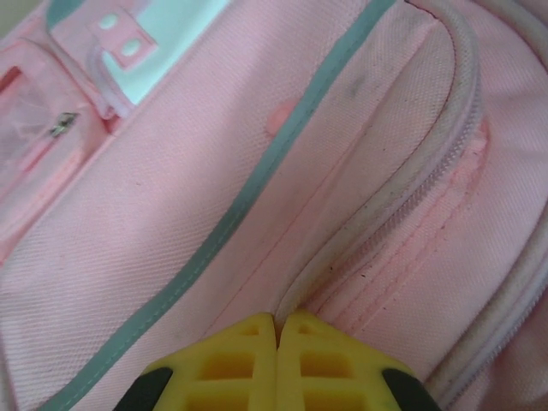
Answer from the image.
How far off is the zip @ x=425, y=184 from whoever took this picture in mm? Answer in a sentence.
=> That's 95 millimetres.
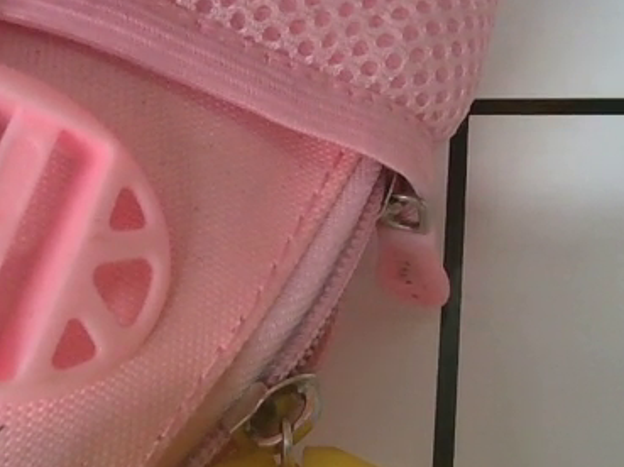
How far off is point x=122, y=305 from whoever took this picture in mm? Answer in a sentence.
=> That's 79 millimetres.
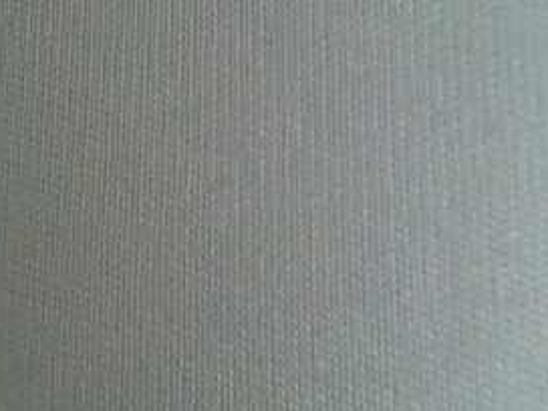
How far off is point x=238, y=198 from whoever took this picture in mm? Answer in a sentence.
=> That's 59 millimetres.
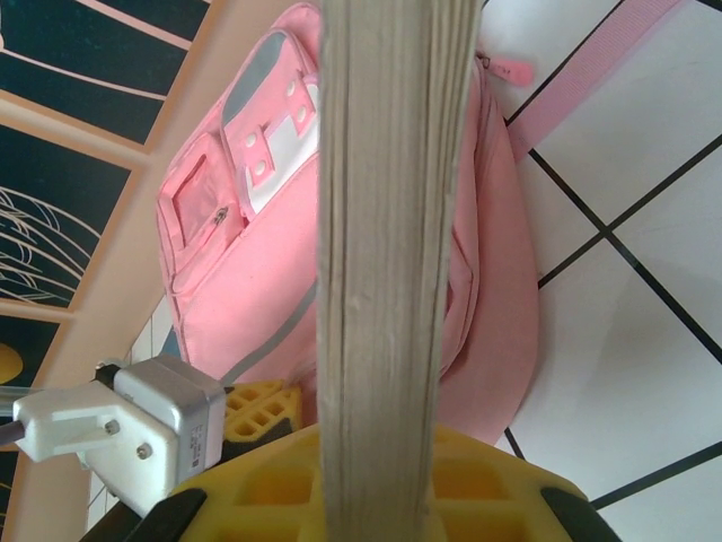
How far off is point x=443, y=491 from whoever took this picture in mm? Answer in a sentence.
=> That's 71 millimetres.
